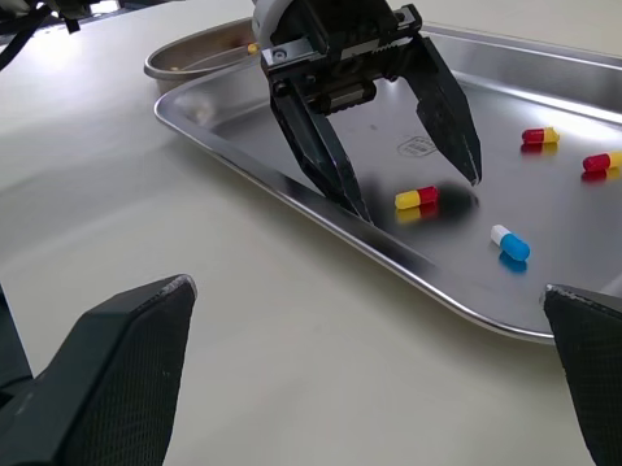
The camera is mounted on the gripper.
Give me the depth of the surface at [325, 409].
In camera coordinates, the surface at [325, 409] has a depth of 0.149m.
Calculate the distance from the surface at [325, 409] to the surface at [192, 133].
The actual distance between the surface at [325, 409] and the surface at [192, 133] is close to 0.183m.
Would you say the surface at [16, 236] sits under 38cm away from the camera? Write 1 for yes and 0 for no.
1
